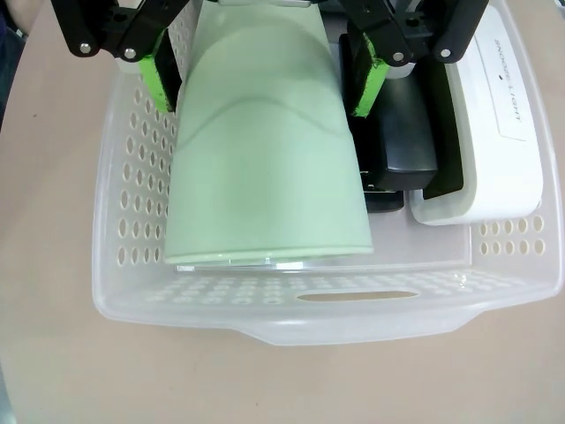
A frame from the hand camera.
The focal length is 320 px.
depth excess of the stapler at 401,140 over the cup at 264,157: 46 mm
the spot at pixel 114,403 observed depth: 168 mm
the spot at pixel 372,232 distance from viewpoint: 187 mm
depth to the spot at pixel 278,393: 174 mm
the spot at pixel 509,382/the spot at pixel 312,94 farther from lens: the spot at pixel 509,382
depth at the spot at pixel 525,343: 180 mm
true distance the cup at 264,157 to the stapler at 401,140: 76 mm
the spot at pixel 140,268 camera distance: 136 mm
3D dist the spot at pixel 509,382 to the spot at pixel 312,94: 254 mm
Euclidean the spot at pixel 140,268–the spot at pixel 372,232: 131 mm
